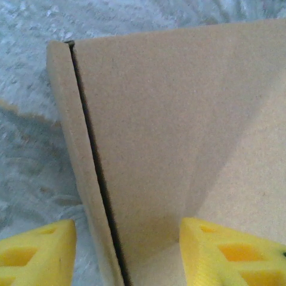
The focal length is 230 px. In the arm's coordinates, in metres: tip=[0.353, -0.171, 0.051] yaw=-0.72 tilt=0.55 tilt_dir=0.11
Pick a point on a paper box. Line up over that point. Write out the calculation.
Paper box: pixel (180, 119)
Where the gripper would land: (126, 231)
Error right in the image ~ 0.024 m
Error up in the image ~ 0.045 m
Image right, in the arm's axes = (cos(yaw), sin(yaw)) = (cos(-0.72), sin(-0.72)) = (0.752, -0.659)
Image up, in the arm's axes = (-sin(yaw), cos(yaw)) = (0.659, 0.752)
Move = error right * image right + error up * image up = 0.024 * (0.752, -0.659) + 0.045 * (0.659, 0.752) = (0.048, 0.018) m
Target = tip + move = (0.353, -0.171) + (0.048, 0.018) = (0.401, -0.153) m
Length of the move = sqrt(0.048**2 + 0.018**2) = 0.051 m
Lined up before moving (within 0.02 m)? 0.051 >= 0.02, so no
